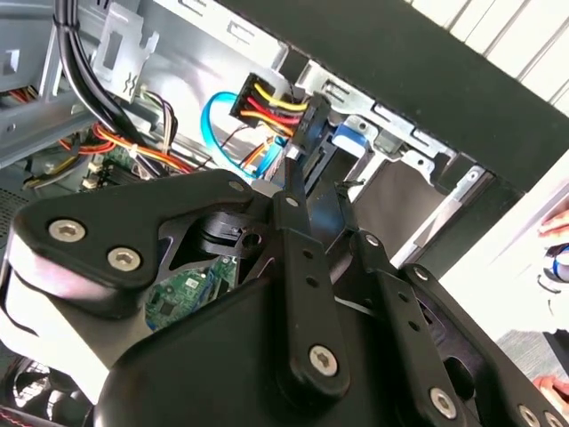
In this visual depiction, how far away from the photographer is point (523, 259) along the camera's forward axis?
397 millimetres

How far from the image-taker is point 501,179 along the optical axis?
0.16 m

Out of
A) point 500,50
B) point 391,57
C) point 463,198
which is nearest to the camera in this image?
point 391,57

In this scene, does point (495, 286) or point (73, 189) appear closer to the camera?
point (73, 189)

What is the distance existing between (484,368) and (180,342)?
75 mm

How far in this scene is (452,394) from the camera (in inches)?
2.70

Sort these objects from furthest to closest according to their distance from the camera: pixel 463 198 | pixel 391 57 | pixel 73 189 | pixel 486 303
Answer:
pixel 486 303 → pixel 73 189 → pixel 463 198 → pixel 391 57

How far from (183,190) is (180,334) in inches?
1.71

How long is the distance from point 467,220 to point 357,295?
0.10 metres

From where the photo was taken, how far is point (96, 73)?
10.22 inches

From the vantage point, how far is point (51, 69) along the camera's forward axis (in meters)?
0.21

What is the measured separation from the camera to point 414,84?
14.7 centimetres

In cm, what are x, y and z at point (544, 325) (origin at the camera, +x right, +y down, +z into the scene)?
(48.7, 21.2, 64.9)

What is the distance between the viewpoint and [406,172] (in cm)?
27.8

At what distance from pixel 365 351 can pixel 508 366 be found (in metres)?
0.04

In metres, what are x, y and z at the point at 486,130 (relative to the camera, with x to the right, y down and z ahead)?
(0.090, -0.036, 0.153)

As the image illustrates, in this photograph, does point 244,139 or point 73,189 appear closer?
point 244,139

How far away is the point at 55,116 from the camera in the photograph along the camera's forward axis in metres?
0.25

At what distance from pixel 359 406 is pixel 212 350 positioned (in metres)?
0.03

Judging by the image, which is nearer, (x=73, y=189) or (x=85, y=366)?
(x=85, y=366)

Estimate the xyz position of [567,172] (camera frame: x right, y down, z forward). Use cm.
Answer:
(28.0, -3.9, 34.2)

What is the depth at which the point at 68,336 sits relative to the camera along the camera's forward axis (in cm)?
6.6

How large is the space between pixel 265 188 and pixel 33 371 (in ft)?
1.21
